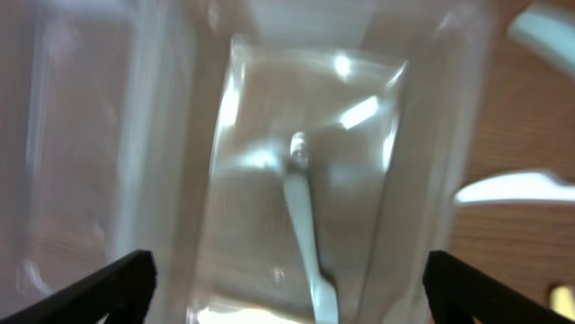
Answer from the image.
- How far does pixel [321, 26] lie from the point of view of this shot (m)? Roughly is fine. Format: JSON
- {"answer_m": 0.23}
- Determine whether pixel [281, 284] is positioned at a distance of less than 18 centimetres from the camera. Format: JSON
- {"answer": false}
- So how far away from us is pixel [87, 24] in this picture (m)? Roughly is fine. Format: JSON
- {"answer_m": 0.28}
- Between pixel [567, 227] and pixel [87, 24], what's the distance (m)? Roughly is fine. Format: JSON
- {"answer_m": 0.46}
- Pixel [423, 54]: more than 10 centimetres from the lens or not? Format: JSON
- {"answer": true}
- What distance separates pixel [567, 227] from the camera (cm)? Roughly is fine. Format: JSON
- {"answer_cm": 24}
